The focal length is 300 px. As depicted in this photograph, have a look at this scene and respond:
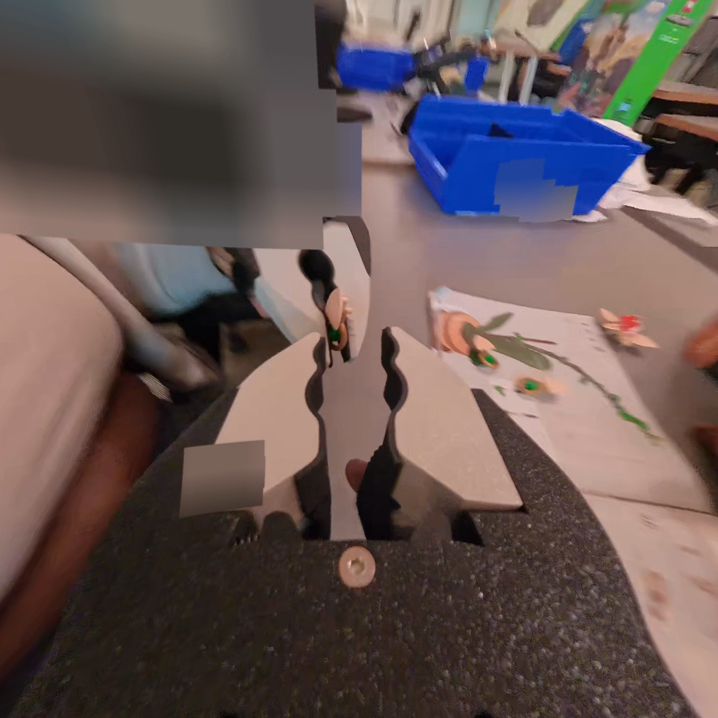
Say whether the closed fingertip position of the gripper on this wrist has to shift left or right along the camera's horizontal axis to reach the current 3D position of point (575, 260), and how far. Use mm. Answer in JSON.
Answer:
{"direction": "right", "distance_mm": 294}

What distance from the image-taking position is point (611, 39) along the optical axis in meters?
0.67

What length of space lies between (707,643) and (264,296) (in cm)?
28.4

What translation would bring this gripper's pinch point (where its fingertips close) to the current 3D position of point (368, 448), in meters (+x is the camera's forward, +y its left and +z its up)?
(0.068, -0.008, -0.073)

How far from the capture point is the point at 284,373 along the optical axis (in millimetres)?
99

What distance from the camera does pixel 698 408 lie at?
0.25 meters

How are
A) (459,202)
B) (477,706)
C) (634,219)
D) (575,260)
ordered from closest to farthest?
1. (477,706)
2. (575,260)
3. (459,202)
4. (634,219)

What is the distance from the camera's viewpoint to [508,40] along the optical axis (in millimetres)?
835

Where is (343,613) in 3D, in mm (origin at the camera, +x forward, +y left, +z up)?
(44, 2, -37)

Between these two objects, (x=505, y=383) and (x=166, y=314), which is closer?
(x=505, y=383)

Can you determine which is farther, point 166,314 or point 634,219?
point 634,219

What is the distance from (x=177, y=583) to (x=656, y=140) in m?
2.90

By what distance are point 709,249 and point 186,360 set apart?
29.43 inches

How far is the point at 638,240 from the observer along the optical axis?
0.47 meters

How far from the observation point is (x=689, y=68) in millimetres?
3590

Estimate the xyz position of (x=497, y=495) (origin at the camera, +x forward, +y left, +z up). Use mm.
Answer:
(64, -30, -29)

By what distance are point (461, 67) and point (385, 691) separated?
1212 millimetres

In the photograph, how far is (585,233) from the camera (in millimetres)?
469

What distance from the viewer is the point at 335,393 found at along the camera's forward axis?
24.1cm

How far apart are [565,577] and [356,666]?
0.124ft

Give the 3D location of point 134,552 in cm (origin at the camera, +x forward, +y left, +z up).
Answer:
(5.4, 4.1, -3.5)

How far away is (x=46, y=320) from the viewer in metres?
0.18

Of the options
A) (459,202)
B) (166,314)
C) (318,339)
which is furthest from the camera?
(459,202)

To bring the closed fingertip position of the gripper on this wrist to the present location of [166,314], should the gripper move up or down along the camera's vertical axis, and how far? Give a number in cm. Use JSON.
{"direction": "up", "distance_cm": 3.2}

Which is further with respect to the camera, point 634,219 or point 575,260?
point 634,219

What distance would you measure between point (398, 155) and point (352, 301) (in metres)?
0.59

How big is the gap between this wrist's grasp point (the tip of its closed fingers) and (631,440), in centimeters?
23.6
